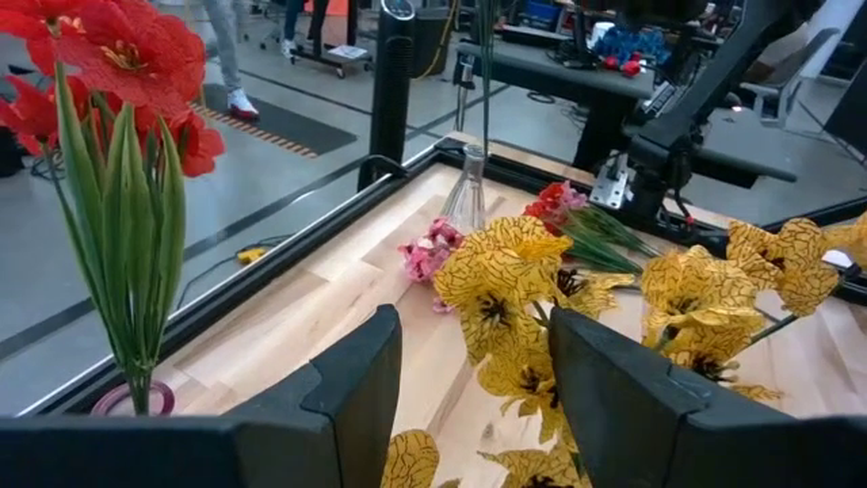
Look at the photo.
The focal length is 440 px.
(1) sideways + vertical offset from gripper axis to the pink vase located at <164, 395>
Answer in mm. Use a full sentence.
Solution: The alignment correction needed for the pink vase located at <164, 395> in the end effector's frame is 160 mm left and 101 mm down.
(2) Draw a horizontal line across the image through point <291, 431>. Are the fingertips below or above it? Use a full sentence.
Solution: In the image, the fingertips are above point <291, 431>.
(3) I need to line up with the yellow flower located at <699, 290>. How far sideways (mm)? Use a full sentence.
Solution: Centering the tool tip on the yellow flower located at <699, 290> calls for a sideways translation of 55 mm right.
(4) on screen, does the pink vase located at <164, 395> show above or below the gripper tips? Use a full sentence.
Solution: In the picture, the pink vase located at <164, 395> is below the gripper tips.
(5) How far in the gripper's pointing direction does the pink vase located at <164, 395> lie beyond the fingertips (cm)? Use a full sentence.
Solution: Only counting the approach direction, the pink vase located at <164, 395> is forward of the fingertip plane by 9.9 cm.
